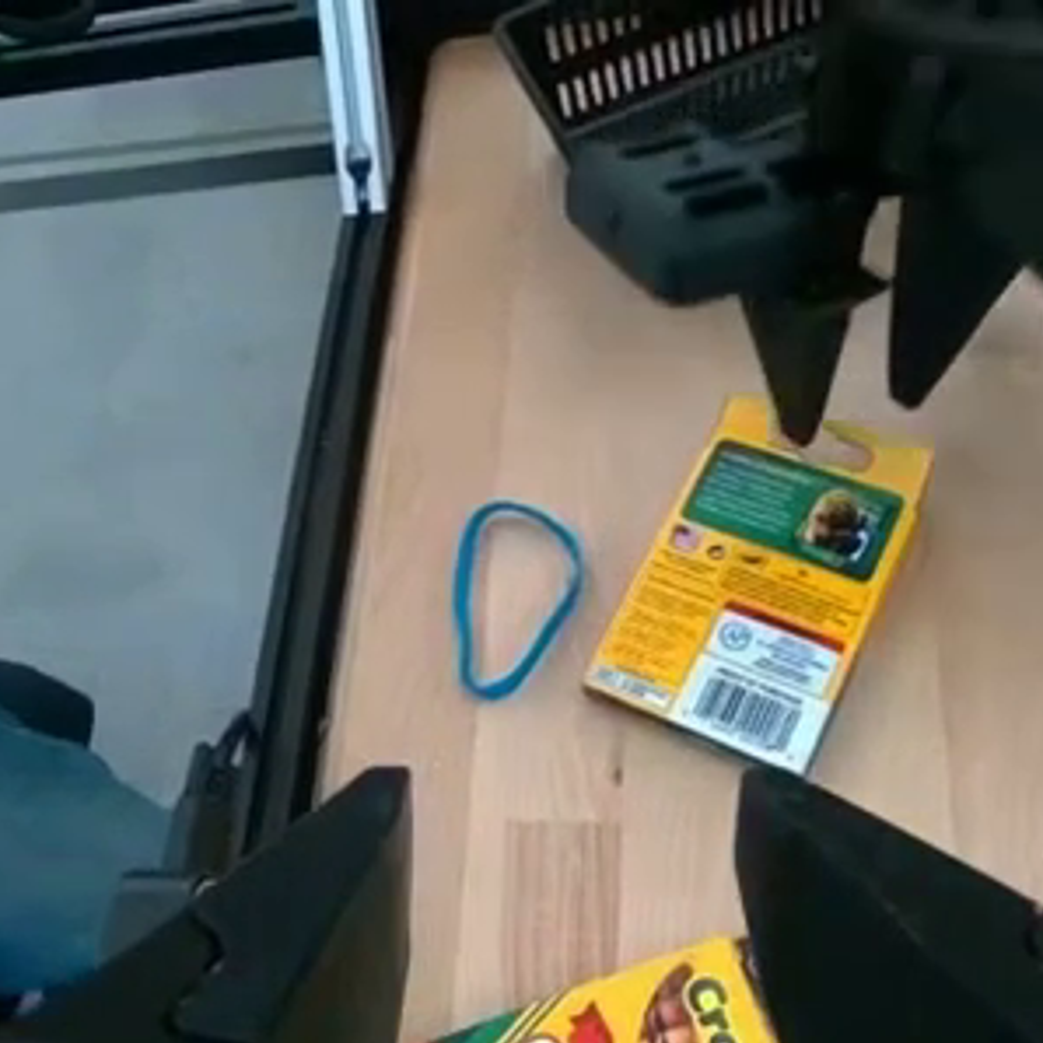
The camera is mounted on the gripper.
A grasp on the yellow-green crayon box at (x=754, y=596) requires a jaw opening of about 7.1cm.
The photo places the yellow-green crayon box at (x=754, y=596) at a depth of 35.0cm.
